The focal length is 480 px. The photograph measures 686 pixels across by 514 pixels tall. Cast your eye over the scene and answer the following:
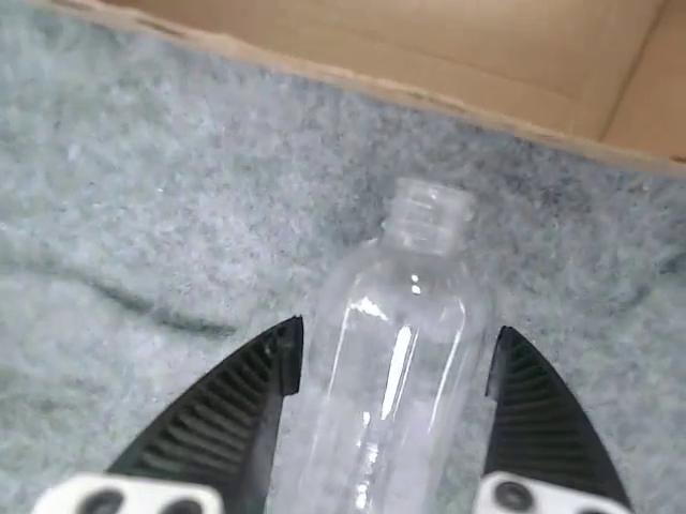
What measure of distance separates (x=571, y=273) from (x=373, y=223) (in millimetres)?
58

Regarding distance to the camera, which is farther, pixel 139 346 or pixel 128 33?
pixel 139 346

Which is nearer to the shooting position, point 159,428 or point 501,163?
point 159,428

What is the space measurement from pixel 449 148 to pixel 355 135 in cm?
2.6

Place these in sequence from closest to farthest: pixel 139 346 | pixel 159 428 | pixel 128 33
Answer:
pixel 159 428, pixel 128 33, pixel 139 346

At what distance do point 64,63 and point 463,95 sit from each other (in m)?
0.107

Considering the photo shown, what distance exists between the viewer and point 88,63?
13.0 cm

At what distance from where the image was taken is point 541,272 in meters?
0.138

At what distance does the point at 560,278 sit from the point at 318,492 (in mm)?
102

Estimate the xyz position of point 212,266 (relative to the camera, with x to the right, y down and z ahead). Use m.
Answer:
(-0.041, 0.002, 0.142)

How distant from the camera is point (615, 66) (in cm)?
12.4

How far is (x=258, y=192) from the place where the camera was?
0.137 m

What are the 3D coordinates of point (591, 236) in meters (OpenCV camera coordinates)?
(0.066, -0.006, 0.135)

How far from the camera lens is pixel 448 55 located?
4.91 inches

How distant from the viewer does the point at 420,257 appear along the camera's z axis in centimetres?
13.9

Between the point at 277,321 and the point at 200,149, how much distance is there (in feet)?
0.178

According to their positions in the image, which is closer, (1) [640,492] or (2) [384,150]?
(2) [384,150]

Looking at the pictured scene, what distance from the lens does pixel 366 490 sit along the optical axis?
0.521 feet

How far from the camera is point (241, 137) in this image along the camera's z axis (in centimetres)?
13.3

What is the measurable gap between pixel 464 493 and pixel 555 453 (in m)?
0.084

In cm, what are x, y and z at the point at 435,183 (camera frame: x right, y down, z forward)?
(2.3, -2.1, 13.4)

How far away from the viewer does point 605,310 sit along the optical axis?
0.459 ft

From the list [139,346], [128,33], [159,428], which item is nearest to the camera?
[159,428]
